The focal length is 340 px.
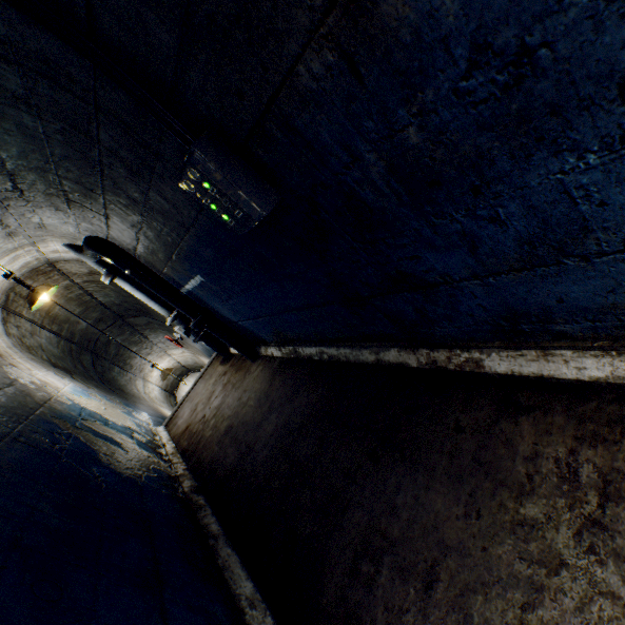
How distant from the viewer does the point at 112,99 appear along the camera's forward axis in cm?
158

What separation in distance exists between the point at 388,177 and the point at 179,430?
5.14 m

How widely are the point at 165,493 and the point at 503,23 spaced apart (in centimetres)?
356

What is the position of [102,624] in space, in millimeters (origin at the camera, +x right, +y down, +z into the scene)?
(-742, 1104, 1249)

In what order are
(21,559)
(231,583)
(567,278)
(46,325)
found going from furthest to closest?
(46,325) → (231,583) → (21,559) → (567,278)

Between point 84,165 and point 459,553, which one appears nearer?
point 459,553

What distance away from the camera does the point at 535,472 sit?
131 centimetres

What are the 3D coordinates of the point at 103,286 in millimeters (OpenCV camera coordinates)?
(-3765, -488, 6193)

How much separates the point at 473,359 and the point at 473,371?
7 centimetres

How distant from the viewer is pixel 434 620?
127 centimetres

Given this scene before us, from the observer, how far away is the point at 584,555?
1.07 m

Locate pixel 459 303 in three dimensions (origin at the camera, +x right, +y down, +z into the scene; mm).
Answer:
(665, -45, 1510)

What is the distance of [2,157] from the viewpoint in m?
2.40

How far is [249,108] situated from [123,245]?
3.17 m

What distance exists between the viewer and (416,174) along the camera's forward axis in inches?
42.0

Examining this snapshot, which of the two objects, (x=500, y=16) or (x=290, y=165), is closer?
(x=500, y=16)

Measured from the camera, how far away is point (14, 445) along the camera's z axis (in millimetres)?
2172

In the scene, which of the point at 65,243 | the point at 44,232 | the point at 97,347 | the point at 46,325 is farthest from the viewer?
the point at 97,347

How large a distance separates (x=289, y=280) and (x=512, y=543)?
1.73m

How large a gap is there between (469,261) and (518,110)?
0.58 meters

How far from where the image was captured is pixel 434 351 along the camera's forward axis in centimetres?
196

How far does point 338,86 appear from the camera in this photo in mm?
960
